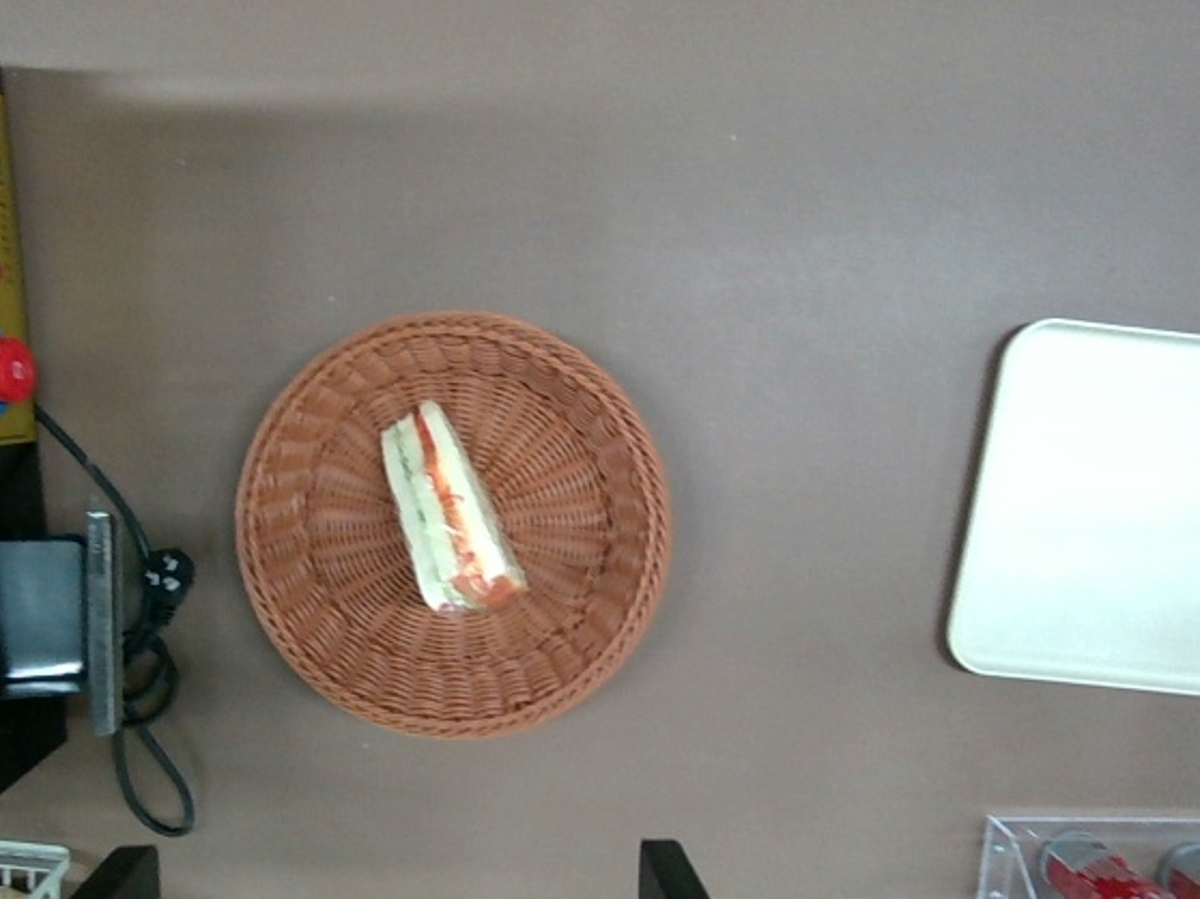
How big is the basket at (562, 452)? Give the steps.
Physical size: about 29.2 cm
Edge pixels: (237, 524), (669, 524)
Size in the image = 669 - 237 = 432 px
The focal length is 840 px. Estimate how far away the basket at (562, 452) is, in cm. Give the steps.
Depth = focal length * physical size / size in the image = 840 * 29.2 / 432 = 56.8 cm
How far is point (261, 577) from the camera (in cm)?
57.1
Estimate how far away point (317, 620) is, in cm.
59.8
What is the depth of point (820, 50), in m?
0.567
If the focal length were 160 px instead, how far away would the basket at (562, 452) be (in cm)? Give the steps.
Depth = focal length * physical size / size in the image = 160 * 29.2 / 432 = 10.8 cm
